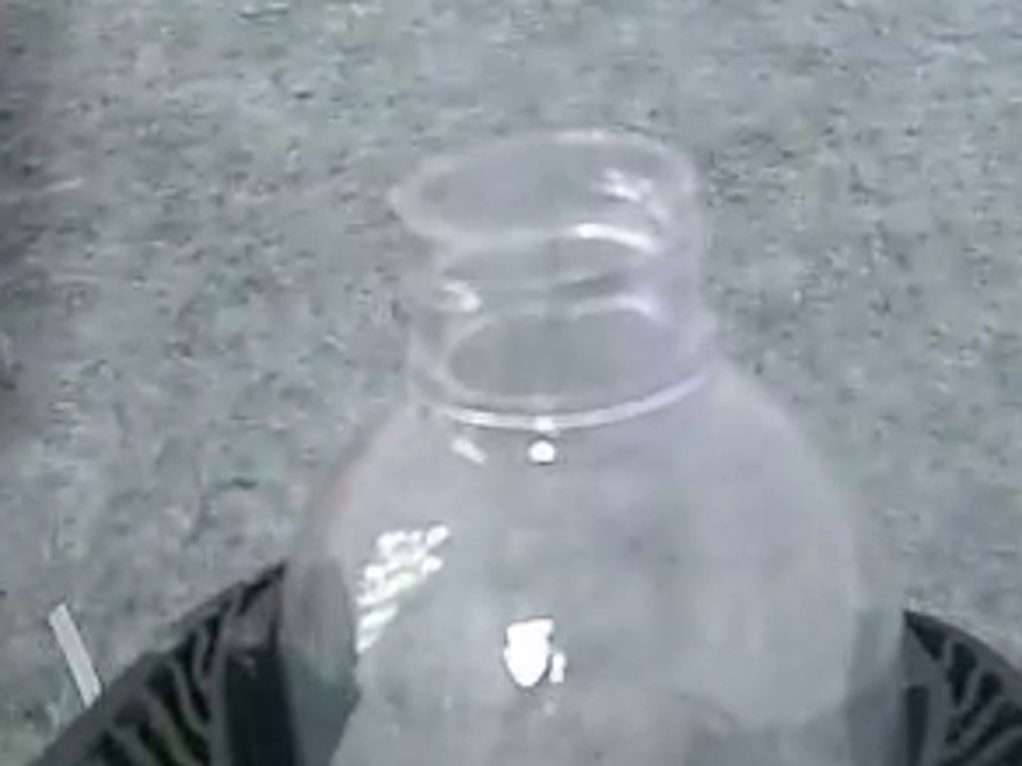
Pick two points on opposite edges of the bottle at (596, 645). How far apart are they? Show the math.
Physical span ≈ 4.6 cm
Endpoints: (285, 645), (901, 645)
Apparent span = 901 - 285 = 616 px
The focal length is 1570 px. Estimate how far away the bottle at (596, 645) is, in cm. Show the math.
Depth = focal length × physical span / apparent span = 1570 × 4.6 / 616 = 11.7 cm
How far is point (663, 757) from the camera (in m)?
0.112
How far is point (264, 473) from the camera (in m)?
0.284
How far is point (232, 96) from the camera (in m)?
0.352
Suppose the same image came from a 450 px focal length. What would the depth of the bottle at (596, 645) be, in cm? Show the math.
Depth = focal length × physical span / apparent span = 450 × 4.6 / 616 = 3.4 cm
